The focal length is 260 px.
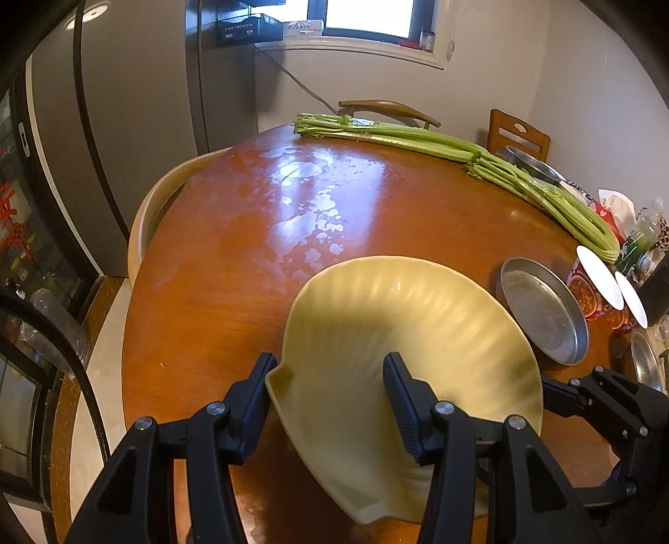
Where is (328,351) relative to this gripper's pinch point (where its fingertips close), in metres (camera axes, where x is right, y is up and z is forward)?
(-0.002, 0.003, 0.002)

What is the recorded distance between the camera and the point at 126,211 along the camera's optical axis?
0.758 meters

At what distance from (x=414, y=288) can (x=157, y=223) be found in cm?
42.1

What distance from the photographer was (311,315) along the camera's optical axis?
13.5cm

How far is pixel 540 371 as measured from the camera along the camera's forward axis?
169 millimetres

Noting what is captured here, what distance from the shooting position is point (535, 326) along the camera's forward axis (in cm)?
19.8

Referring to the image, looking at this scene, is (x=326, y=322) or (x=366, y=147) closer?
(x=326, y=322)

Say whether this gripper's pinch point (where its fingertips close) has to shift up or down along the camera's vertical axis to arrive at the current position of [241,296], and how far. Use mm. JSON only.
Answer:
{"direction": "up", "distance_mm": 31}

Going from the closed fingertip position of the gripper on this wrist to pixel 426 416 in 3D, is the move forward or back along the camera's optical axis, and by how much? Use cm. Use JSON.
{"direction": "back", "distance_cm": 5.7}

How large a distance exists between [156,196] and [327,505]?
482 millimetres

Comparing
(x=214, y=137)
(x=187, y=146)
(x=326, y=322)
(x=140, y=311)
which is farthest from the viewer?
(x=214, y=137)

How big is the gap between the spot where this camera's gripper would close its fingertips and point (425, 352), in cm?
5.8

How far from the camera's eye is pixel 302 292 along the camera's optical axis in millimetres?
134

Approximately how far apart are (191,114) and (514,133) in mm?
1380

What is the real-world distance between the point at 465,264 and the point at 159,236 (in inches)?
13.24

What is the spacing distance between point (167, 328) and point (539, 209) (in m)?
0.631

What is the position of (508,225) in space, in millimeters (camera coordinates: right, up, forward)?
(269, 101, 313)

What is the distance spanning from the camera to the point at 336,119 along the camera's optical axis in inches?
16.80

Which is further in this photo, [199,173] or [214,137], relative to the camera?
[214,137]

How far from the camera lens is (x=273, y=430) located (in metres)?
0.137

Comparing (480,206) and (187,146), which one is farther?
(187,146)

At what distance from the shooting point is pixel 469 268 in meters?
0.241

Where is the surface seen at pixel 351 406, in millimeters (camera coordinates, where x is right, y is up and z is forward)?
(10, -58, 121)

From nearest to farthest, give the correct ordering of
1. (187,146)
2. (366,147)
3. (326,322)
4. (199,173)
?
1. (326,322)
2. (199,173)
3. (366,147)
4. (187,146)

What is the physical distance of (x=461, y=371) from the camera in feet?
0.441

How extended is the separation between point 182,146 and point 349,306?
0.780m

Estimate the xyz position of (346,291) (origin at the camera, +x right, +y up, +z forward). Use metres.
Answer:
(0.008, 0.000, 0.148)
